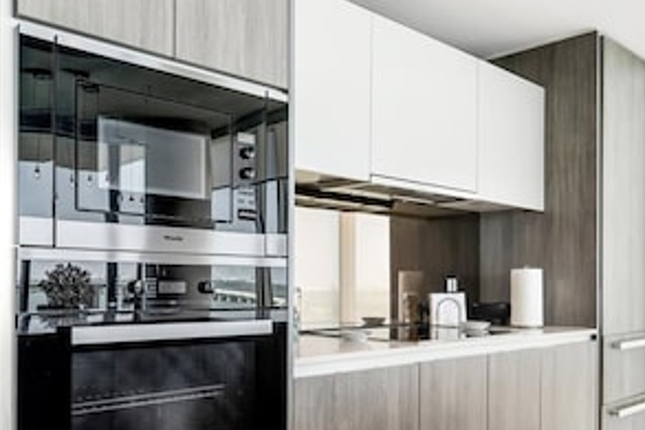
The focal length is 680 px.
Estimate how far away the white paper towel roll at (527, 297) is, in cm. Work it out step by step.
Edge pixels: (527, 267), (527, 328)
True size: about 29.4 cm
Size in the image = 328 - 267 = 61 px
Distance = focal length * true size / size in the image = 680 * 29.4 / 61 = 327.7 cm
